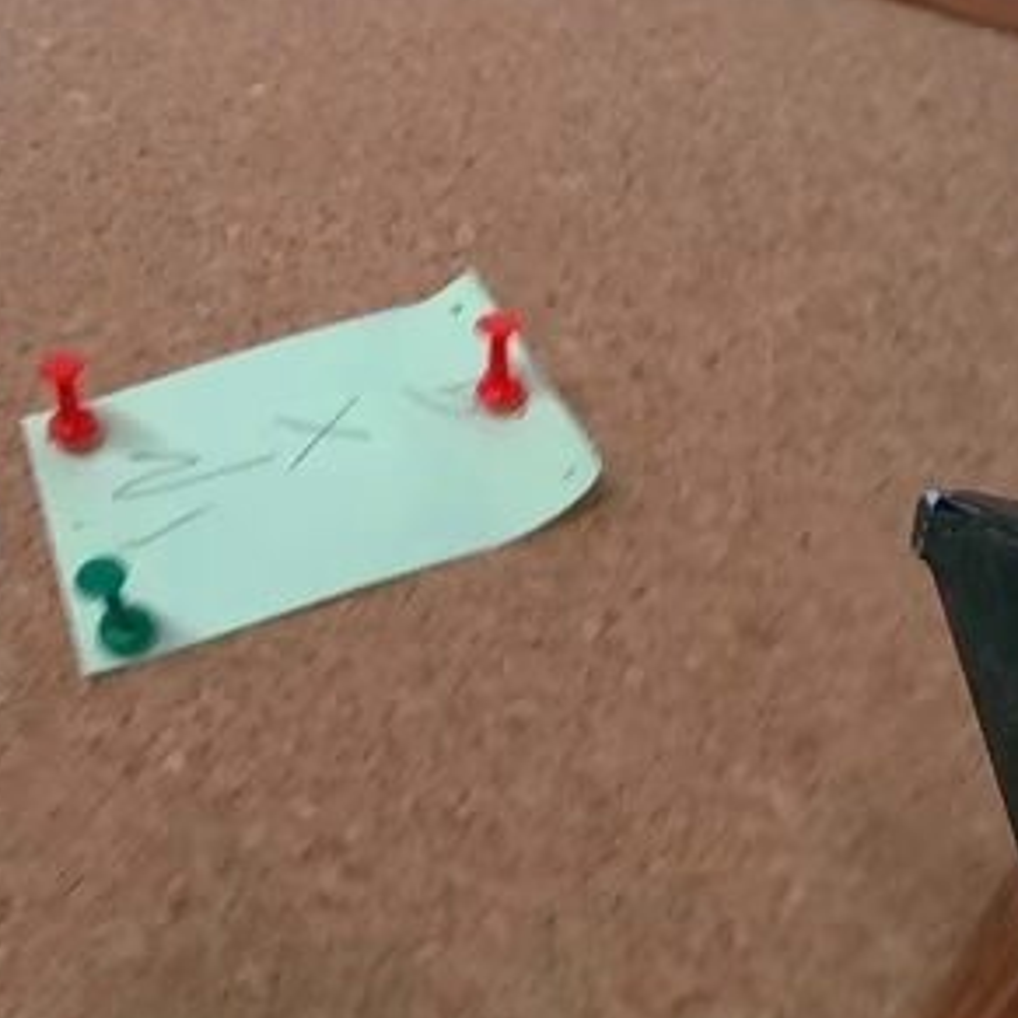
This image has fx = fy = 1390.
The pale green square paper note located at column 309, row 463 is at a depth of 203 mm.
At full length, the pale green square paper note located at column 309, row 463 measures close to 77 mm.
